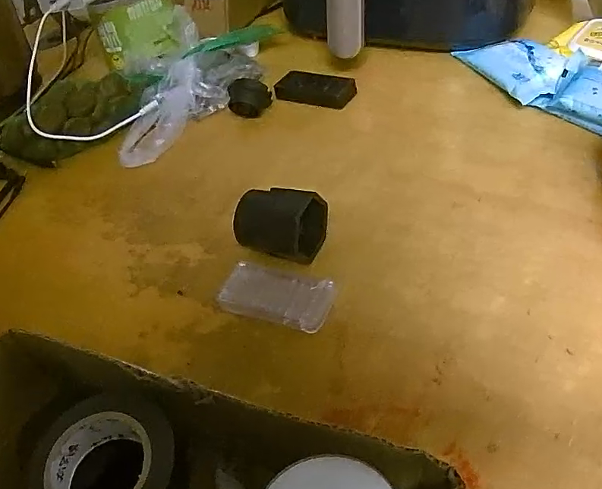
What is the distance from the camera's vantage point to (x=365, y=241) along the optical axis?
37.0 centimetres

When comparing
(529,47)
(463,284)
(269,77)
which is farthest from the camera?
(269,77)

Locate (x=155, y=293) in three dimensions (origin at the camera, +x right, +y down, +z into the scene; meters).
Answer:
(-0.097, 0.029, 0.369)

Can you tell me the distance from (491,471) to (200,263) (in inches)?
9.03

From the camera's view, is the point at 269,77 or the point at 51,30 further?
the point at 51,30

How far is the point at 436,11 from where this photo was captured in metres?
0.511

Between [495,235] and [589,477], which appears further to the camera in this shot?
[495,235]

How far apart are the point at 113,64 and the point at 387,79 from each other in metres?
0.310

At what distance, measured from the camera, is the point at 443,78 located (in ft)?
1.674

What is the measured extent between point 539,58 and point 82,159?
429mm

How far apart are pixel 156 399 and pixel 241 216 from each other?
0.475 ft

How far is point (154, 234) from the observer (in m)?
0.411

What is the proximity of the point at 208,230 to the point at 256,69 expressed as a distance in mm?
229

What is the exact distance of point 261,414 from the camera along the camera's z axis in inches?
8.36

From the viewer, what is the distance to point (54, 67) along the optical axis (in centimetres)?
71.3

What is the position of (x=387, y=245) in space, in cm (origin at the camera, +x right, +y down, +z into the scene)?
(5.5, 0.0, 36.4)

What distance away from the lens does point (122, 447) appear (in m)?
0.236

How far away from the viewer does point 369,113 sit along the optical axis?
18.88 inches

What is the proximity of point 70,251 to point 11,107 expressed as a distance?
0.345m

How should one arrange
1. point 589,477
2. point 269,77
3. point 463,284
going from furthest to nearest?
point 269,77
point 463,284
point 589,477

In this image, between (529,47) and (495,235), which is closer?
(495,235)

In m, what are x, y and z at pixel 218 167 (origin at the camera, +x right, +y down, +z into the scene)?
(-0.067, -0.063, 0.456)

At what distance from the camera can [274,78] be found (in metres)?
0.551
